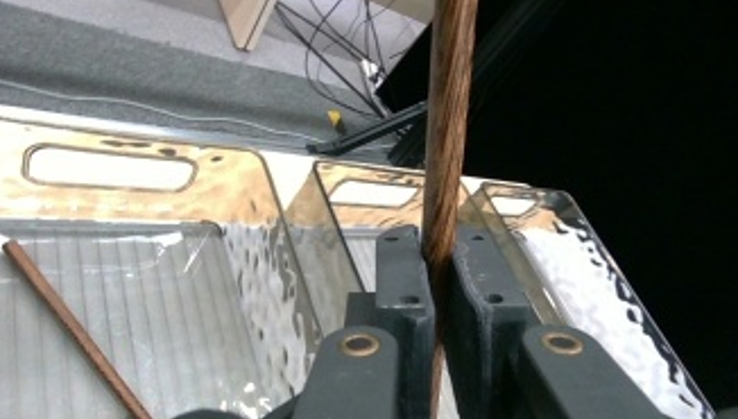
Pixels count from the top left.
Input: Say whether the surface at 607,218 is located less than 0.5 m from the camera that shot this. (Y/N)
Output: N.
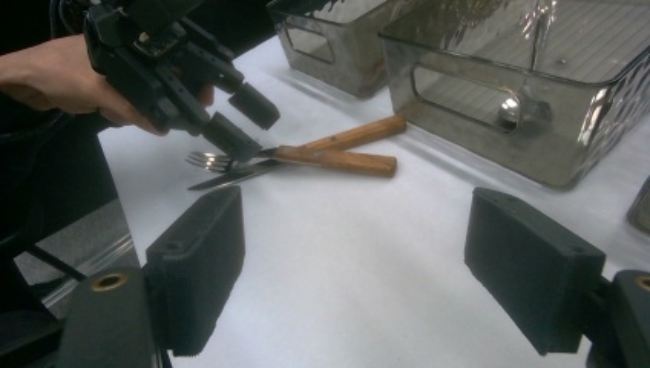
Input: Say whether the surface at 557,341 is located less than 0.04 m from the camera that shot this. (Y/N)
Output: N.
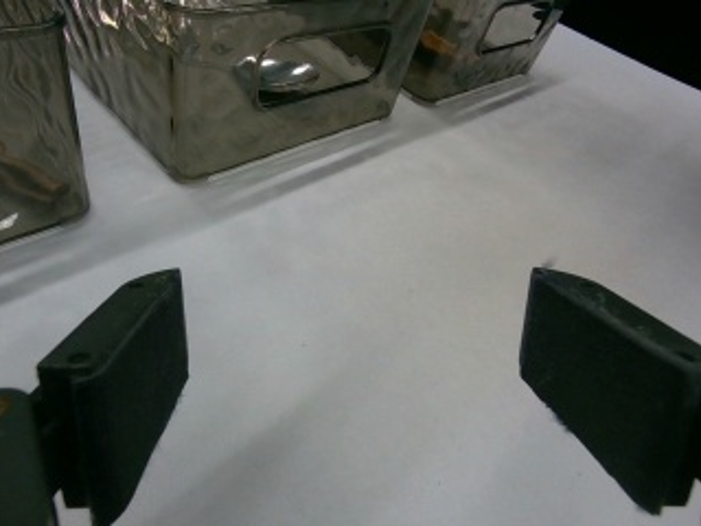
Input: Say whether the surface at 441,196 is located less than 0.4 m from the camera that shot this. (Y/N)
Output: Y.
